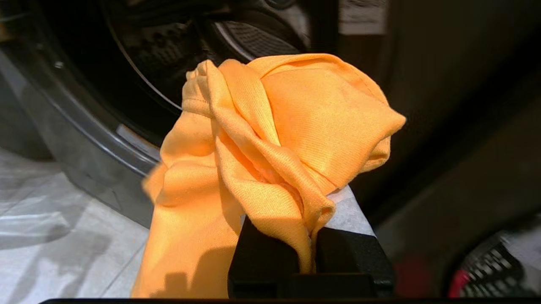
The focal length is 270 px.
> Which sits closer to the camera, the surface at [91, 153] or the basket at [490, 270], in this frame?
basket at [490, 270]
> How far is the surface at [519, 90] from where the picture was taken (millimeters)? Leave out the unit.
242
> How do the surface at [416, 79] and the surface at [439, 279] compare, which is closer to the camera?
surface at [416, 79]
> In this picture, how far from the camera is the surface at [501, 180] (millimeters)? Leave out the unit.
270
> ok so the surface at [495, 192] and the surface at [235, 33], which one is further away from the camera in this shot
surface at [235, 33]
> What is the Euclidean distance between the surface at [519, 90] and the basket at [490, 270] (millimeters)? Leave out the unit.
217
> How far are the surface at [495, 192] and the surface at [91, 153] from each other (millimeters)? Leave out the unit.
662
